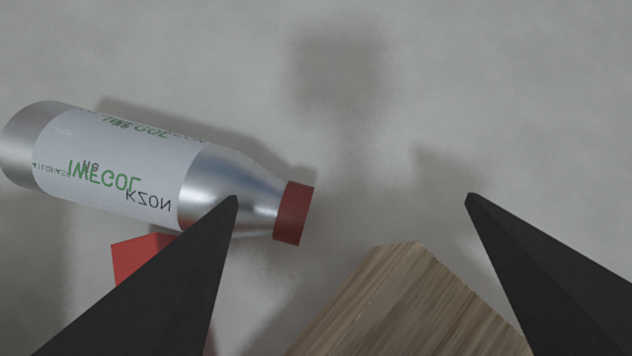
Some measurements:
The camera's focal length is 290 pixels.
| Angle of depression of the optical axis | 74° |
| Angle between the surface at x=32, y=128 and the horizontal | 5° |
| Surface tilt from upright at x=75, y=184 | 47° |
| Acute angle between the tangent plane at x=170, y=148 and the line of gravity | 64° |
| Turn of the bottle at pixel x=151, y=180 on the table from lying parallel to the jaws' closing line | 15° |
